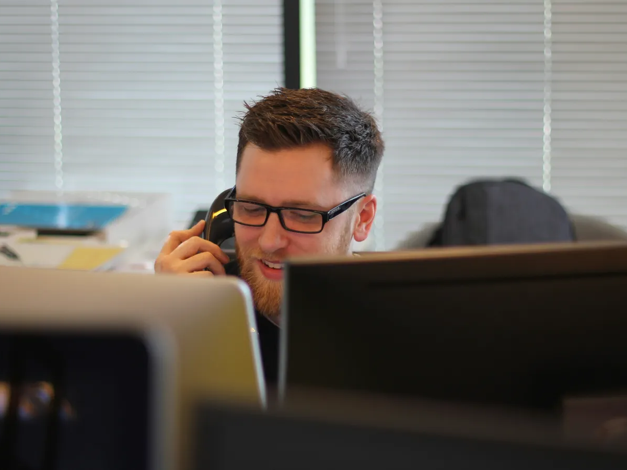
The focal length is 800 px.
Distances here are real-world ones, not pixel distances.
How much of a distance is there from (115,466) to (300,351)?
0.22 meters

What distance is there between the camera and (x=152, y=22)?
9.76 feet

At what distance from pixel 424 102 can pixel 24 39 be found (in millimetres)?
1530

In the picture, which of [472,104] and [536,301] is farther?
[472,104]

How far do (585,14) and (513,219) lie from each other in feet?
3.56

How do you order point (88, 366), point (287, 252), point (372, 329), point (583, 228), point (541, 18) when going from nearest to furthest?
point (88, 366)
point (372, 329)
point (287, 252)
point (583, 228)
point (541, 18)

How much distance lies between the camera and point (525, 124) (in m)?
2.99

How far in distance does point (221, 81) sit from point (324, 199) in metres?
1.56

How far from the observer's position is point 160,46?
2986mm

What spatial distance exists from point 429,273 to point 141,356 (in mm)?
324

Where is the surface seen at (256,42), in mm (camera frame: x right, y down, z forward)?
(-212, -722, 2976)

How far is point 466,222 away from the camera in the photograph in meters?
2.27

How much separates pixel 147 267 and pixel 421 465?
192 cm

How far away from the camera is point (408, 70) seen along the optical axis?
2990 mm

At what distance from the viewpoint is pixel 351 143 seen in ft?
5.33

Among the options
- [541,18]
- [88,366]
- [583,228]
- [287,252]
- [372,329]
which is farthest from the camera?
[541,18]

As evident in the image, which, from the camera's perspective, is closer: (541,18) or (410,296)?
(410,296)

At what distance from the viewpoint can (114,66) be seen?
2999 millimetres

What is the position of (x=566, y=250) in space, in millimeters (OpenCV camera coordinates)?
(276, 17, 874)

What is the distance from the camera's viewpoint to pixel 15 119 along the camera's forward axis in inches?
120

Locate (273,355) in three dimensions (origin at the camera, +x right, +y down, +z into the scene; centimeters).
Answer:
(-8, 23, 153)

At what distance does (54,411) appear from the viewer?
67cm

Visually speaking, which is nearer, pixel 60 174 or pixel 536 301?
pixel 536 301
